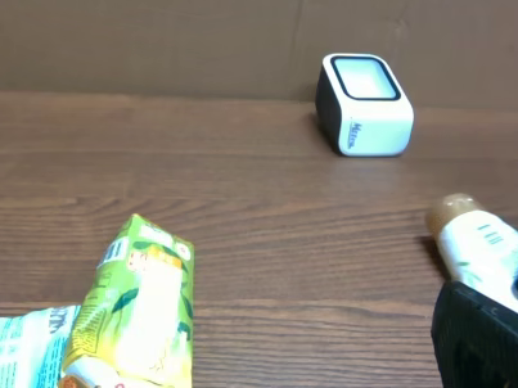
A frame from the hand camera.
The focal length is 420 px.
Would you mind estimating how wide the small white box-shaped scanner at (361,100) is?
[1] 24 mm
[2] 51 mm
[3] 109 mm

3

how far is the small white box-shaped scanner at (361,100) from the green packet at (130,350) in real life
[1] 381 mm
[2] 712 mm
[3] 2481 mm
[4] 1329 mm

1

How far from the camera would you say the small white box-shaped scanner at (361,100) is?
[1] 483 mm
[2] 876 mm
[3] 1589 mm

1

